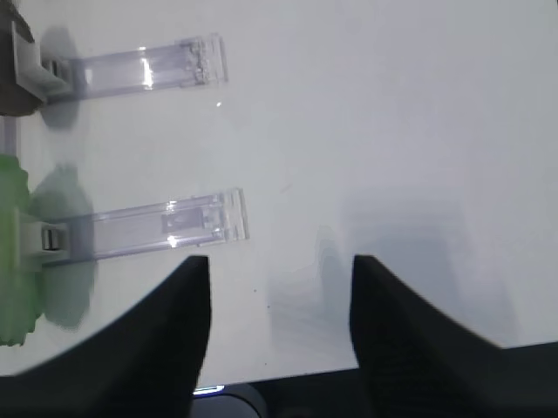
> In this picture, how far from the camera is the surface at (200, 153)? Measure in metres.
Somewhere near 0.324m.
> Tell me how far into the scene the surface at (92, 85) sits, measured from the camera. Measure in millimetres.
It's roughly 335mm from the lens.
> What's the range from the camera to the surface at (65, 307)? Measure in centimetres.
Approximately 30.3cm.
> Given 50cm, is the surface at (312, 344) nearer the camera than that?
yes
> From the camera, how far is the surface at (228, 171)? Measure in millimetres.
It's roughly 321mm from the lens.
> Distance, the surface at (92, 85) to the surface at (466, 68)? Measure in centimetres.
Roughly 29.2cm in a straight line.
